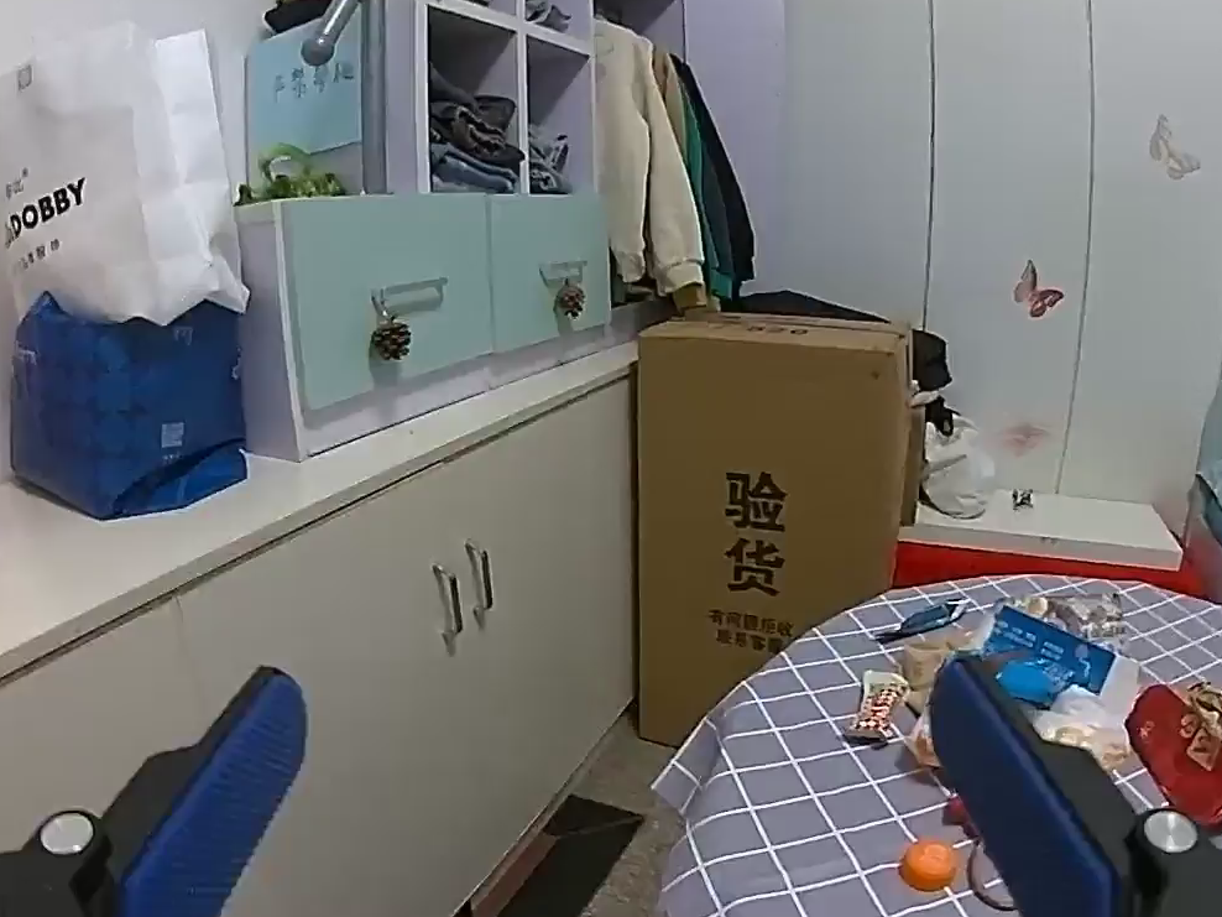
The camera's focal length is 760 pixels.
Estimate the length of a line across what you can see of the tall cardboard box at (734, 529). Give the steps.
Actual span ≈ 46.0 cm
Edges: (638, 529), (898, 529)
Span in pixels = 898 - 638 = 260 px
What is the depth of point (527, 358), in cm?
120.3
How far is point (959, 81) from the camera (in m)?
1.510
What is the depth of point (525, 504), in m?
1.057
